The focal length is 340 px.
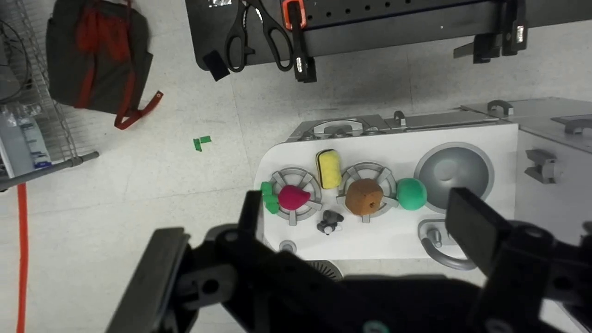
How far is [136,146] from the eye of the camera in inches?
52.85

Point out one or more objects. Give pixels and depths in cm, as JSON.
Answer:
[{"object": "faucet", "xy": [447, 260], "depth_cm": 66.1}]

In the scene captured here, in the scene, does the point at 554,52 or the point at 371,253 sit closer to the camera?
the point at 371,253

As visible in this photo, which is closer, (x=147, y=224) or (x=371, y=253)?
(x=371, y=253)

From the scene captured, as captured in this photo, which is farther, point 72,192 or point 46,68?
point 72,192

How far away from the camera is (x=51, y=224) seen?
152.8 cm

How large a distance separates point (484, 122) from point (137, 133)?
1.185m

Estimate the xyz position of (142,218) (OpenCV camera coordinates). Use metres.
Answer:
(-0.657, 0.214, 1.441)

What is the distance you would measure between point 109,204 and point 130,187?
138mm

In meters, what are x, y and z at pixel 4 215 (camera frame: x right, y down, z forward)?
(-1.340, 0.217, 1.554)

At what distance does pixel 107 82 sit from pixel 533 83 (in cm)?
142.3

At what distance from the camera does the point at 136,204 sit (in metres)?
1.425

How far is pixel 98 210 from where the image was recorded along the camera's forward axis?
4.796 feet

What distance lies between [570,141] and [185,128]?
114.7 centimetres

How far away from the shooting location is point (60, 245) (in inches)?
61.30

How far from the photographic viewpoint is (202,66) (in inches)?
20.89

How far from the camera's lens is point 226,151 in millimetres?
1299

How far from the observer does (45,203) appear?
149.8 centimetres
